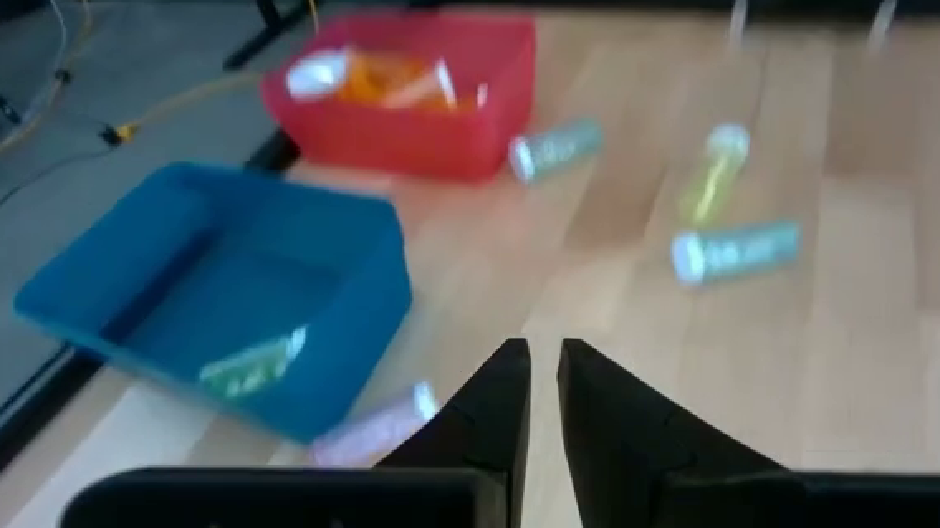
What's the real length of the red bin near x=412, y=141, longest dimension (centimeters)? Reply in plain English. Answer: Based on the photo, the length of the red bin near x=412, y=141 is estimated at 19.9 centimeters.
